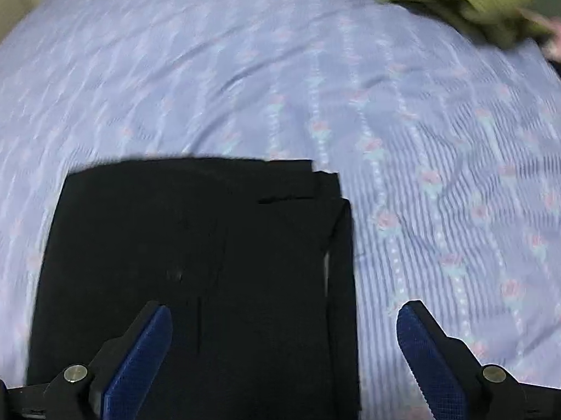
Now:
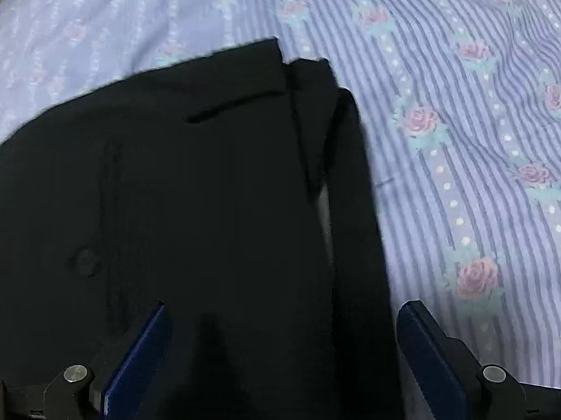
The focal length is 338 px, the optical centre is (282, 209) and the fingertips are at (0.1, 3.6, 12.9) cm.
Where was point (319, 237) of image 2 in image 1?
[321, 280]
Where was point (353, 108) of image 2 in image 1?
[349, 210]
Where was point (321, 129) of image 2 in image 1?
[331, 221]
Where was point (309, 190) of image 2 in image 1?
[320, 254]
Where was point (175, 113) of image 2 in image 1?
[249, 195]
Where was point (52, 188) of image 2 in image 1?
[137, 223]
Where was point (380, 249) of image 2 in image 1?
[354, 292]
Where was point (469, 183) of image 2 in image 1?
[408, 260]
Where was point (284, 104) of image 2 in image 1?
[312, 203]
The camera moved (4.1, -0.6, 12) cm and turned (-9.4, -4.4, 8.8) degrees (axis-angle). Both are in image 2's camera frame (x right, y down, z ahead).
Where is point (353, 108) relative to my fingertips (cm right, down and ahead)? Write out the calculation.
Match in image 1: (349, 210)
Lens distortion: too large to triangulate
Depth by eye ≈ 16.4 cm
Right of the camera ≈ 3.6 cm
Down from the camera ≈ -5.2 cm
Offset = (right, down, depth) - fingertips = (3.6, -5.2, 16.4) - (0.1, 3.6, 12.9) = (3.5, -8.8, 3.5) cm
Would the fingertips close on that exact spot? no
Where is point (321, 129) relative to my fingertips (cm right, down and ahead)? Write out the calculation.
Match in image 1: (331, 221)
Lens distortion: small
Without the rotation = (331, 221) rotated by (9.4, 4.4, -8.8) degrees = (355, 155)
Shift in x = 355 - 321 = 34 px
Pixels from centre = 355 - 282 = 73 px
Depth = (focal length · move right - pixels from centre · move ahead) / shift = (338 · 4.1 - 73 · 12) / 34 = (1385.8 - 876) / 34 = 509.8 / 34 = 15.0 cm
Right of the camera = (x - centre x) · depth / focal length = (321 - 282) · 15.0 / 338 = 1.7 cm
Down from the camera = (y - centre y) · depth / focal length = (129 - 209) · 15.0 / 338 = -3.6 cm
Offset = (right, down, depth) - fingertips = (1.7, -3.6, 15.0) - (0.1, 3.6, 12.9) = (1.6, -7.2, 2.1) cm
Would the fingertips close on that exact spot? no
